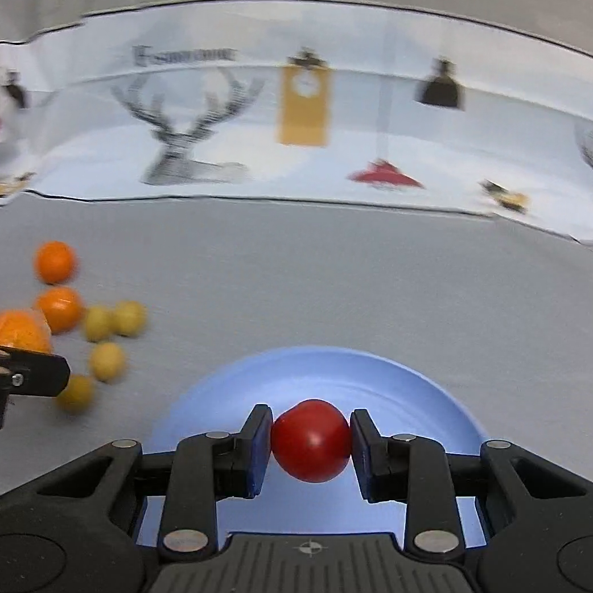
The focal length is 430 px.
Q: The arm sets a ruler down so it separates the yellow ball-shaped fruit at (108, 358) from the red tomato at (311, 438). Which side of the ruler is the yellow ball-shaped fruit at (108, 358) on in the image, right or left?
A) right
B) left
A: B
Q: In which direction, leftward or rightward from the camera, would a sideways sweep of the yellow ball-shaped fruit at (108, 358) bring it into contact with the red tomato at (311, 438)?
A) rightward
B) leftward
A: A
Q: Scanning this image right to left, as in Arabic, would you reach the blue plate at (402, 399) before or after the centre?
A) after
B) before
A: B
